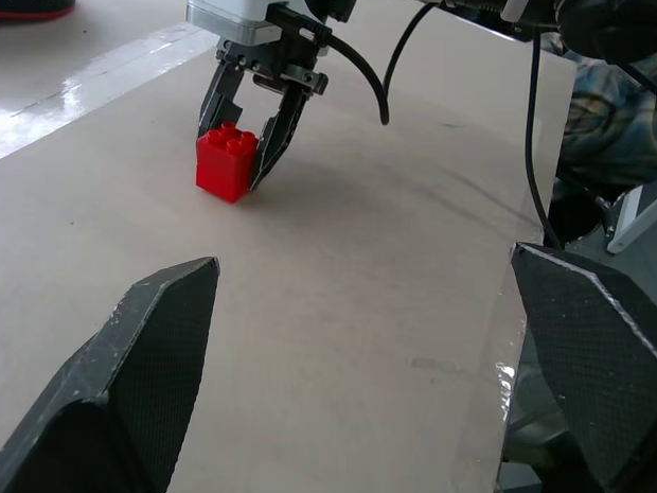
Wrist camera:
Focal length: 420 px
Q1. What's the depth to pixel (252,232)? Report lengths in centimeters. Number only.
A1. 26.9

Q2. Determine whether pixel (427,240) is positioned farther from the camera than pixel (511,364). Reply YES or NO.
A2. YES

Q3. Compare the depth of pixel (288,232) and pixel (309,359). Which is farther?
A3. pixel (288,232)

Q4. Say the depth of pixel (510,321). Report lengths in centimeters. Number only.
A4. 26.1

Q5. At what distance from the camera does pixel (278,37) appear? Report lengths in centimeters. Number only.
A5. 23.1

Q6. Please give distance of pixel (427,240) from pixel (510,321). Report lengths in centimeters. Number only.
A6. 7.6

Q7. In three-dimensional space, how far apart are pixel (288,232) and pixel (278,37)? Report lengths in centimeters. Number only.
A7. 11.6

